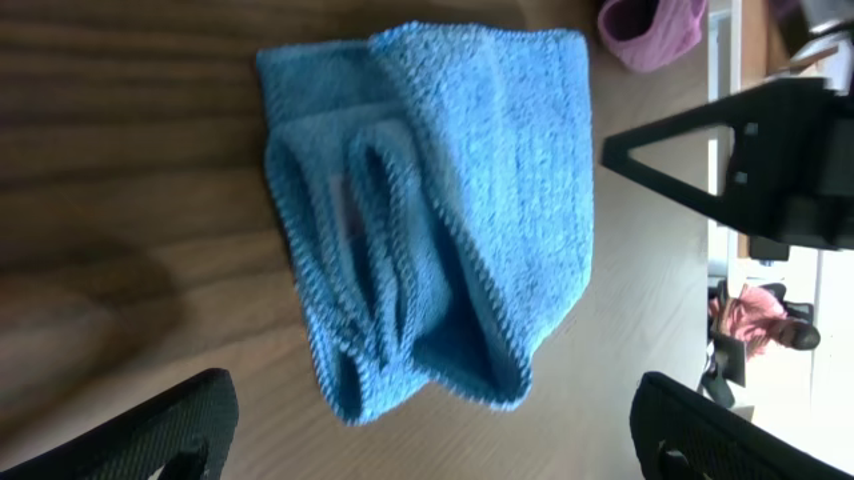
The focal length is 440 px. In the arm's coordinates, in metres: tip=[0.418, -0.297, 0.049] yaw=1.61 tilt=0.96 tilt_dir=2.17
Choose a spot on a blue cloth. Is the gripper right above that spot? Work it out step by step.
Blue cloth: pixel (429, 164)
Going straight down, the gripper lands at: (282, 349)
Error right in the picture ~ 0.020 m
Error up in the picture ~ 0.055 m
Picture right, in the arm's axes = (cos(yaw), sin(yaw)) = (cos(1.61), sin(1.61)) = (-0.039, 0.999)
Picture up, in the arm's axes = (-sin(yaw), cos(yaw)) = (-0.999, -0.039)
Move = error right * picture right + error up * picture up = 0.020 * (-0.039, 0.999) + 0.055 * (-0.999, -0.039) = (-0.056, 0.018) m
Target = tip + move = (0.418, -0.297) + (-0.056, 0.018) = (0.362, -0.279) m
Distance to move = sqrt((-0.056)**2 + 0.018**2) = 0.059 m
Lined up (within 0.02 m)? 0.059 >= 0.02, so no
